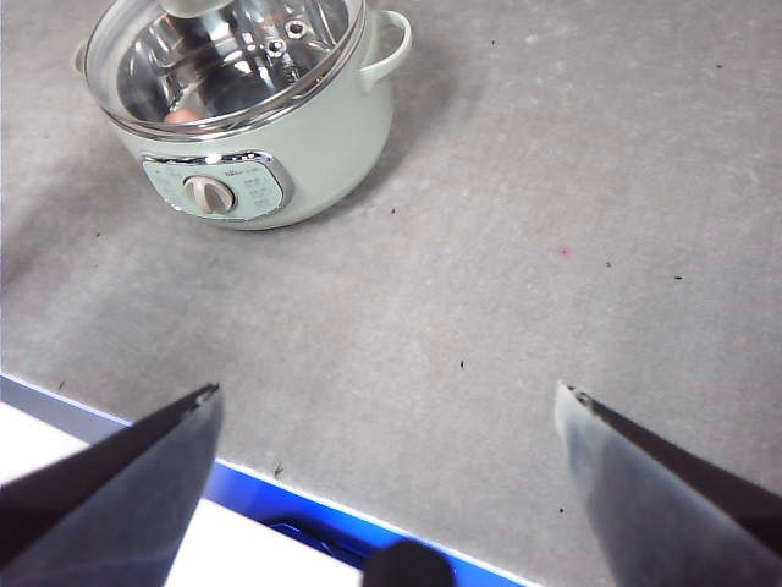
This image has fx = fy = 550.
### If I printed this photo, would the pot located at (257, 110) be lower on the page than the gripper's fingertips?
No

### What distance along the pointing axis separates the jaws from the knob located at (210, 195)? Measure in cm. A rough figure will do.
32 cm

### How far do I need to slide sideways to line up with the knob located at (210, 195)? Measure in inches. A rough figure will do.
Left by 6 in

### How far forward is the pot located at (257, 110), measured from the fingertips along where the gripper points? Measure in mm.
306 mm

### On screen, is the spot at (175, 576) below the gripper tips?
Yes

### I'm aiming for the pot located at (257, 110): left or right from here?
Left

